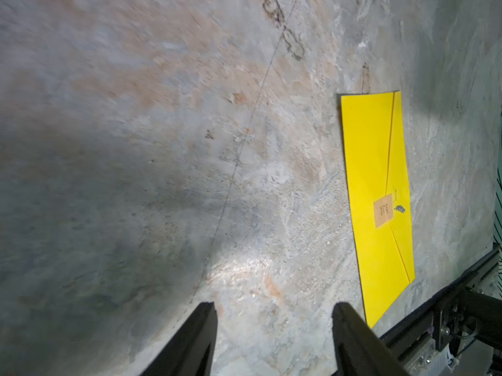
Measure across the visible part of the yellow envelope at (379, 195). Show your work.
Real size ≈ 22.2 cm
Opposite edges: (370, 94), (389, 306)
Size in the image = √((389 - 370)² + (306 - 94)²) = 213 px
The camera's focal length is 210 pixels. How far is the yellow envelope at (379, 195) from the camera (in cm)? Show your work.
Distance from the camera = focal length × real size / size in the image = 210 × 22.2 / 213 = 21.9 cm
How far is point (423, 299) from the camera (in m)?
0.303
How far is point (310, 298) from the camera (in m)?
0.175
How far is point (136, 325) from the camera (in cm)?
10.7
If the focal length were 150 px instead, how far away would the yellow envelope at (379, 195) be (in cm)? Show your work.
Distance from the camera = focal length × real size / size in the image = 150 × 22.2 / 213 = 15.6 cm
